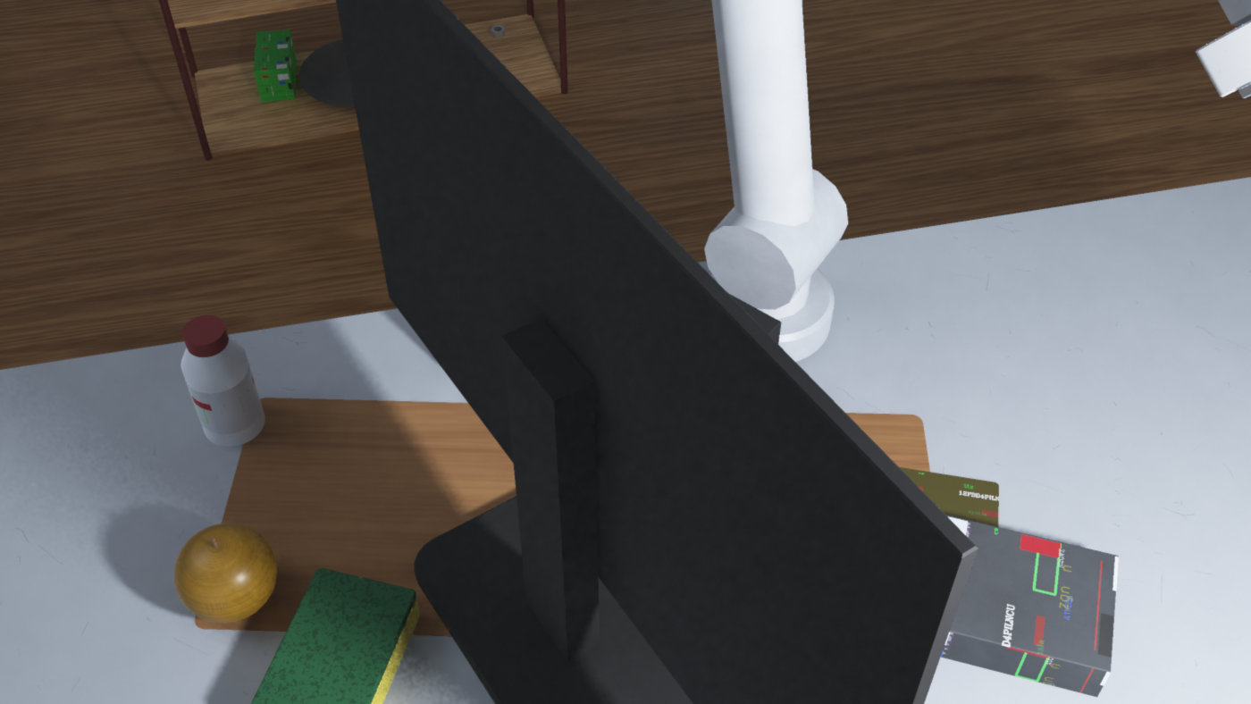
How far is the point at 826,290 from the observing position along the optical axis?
3.630ft

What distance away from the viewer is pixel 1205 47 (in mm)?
763

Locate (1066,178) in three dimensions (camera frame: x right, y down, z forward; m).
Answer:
(0.798, -0.315, 2.463)

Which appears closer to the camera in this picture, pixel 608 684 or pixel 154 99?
pixel 608 684

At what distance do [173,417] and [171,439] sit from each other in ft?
0.070

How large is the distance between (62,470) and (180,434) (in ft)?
0.292

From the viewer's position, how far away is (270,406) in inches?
42.02

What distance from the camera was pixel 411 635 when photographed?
36.69 inches

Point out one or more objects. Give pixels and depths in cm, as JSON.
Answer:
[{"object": "bottle", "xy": [221, 382], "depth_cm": 98.8}]

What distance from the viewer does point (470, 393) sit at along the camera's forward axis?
94.1 cm

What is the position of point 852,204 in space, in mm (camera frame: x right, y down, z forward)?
(402, -262, 2414)

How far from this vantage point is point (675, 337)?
0.608 m

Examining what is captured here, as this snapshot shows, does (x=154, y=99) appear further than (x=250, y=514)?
Yes

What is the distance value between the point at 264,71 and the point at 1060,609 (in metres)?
2.015

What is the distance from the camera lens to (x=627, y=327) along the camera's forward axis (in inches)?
25.62

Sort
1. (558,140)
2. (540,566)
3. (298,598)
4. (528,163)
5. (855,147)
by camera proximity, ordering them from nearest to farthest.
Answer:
(558,140) → (528,163) → (540,566) → (298,598) → (855,147)

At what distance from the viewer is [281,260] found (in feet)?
7.586

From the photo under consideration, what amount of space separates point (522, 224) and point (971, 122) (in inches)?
79.40
